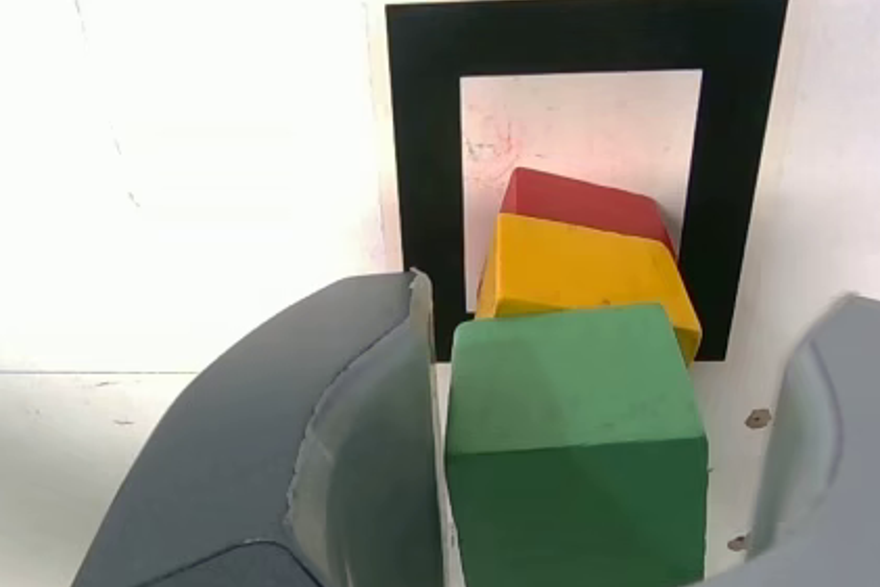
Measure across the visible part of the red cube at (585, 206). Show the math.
Physical span ~ 4.3 cm
Opposite edges: (508, 186), (666, 228)
Apparent span = sqrt((666 - 508)**2 + (228 - 186)**2) = 163 px
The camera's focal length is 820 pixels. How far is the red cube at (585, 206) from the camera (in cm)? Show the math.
Depth = focal length * physical span / apparent span = 820 * 4.3 / 163 = 21.6 cm
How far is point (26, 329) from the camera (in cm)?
26.3
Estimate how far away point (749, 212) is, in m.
0.225
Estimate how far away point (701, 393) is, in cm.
25.8
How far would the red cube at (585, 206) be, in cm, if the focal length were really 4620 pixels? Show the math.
Depth = focal length * physical span / apparent span = 4620 * 4.3 / 163 = 121.9 cm
